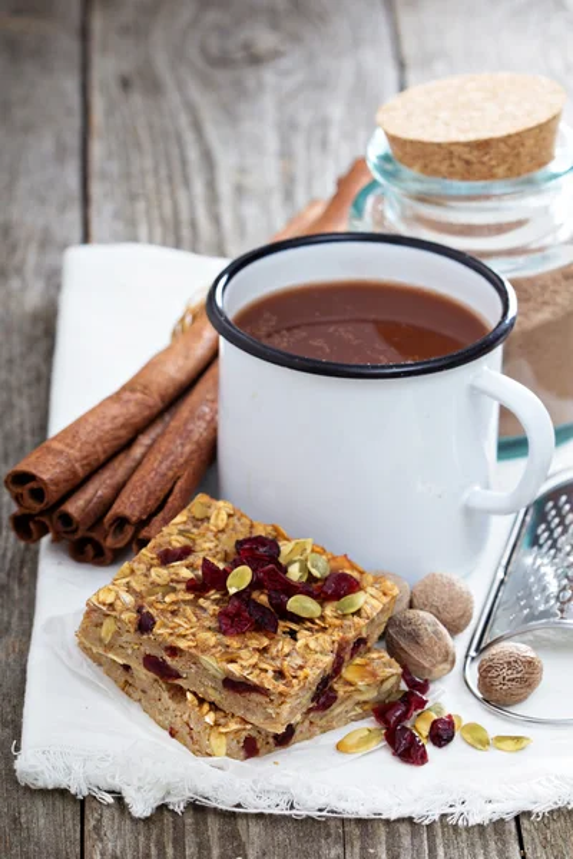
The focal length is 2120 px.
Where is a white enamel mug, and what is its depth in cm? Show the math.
Pixel: (371, 417)
Edges: (239, 259), (483, 546)
Size in the image = √((483 − 239)² + (546 − 259)²) = 377 px
Physical size ≈ 10.9 cm
Depth = focal length × physical size ÷ size in the image = 2120 × 10.9 ÷ 377 = 61.3 cm
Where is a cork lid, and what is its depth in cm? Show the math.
Pixel: (474, 125)
Edges: (386, 132), (559, 119)
Size in the image = √((559 − 386)² + (132 − 119)²) = 173 px
Physical size ≈ 5.4 cm
Depth = focal length × physical size ÷ size in the image = 2120 × 5.4 ÷ 173 = 66.2 cm
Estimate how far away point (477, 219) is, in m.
0.666
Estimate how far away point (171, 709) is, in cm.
57.3
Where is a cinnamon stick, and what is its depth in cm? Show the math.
Pixel: (169, 461)
Edges: (111, 547), (218, 370)
Size in the image = √((218 − 111)² + (547 − 370)²) = 207 px
Physical size ≈ 6.4 cm
Depth = focal length × physical size ÷ size in the image = 2120 × 6.4 ÷ 207 = 65.5 cm
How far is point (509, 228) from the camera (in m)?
0.668
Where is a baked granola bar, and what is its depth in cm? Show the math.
Pixel: (235, 729)
Edges: (121, 689), (398, 686)
Size in the image = √((398 − 121)² + (689 − 686)²) = 277 px
Physical size ≈ 7.5 cm
Depth = focal length × physical size ÷ size in the image = 2120 × 7.5 ÷ 277 = 57.4 cm
